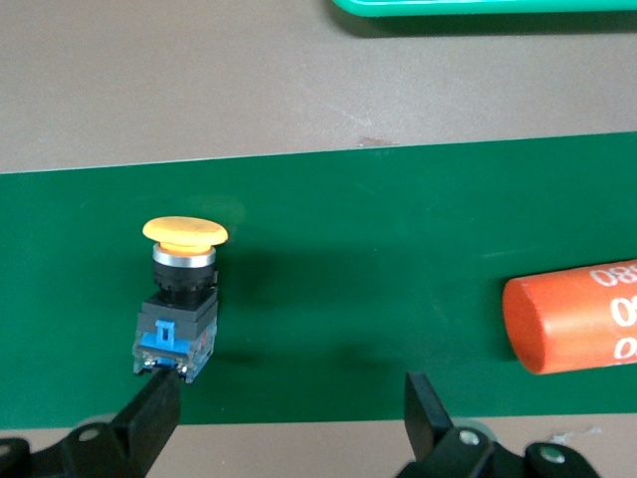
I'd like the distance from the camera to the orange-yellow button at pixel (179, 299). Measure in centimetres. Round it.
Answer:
18 cm, roughly.
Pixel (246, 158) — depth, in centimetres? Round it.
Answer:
It's about 20 cm away.
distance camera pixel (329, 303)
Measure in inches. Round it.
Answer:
It's roughly 8 in from the lens.
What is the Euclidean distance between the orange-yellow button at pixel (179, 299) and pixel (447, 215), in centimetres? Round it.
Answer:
That's roughly 14 cm.
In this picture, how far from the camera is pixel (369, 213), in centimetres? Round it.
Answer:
20 cm, roughly.
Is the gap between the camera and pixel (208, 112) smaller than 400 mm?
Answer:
Yes.
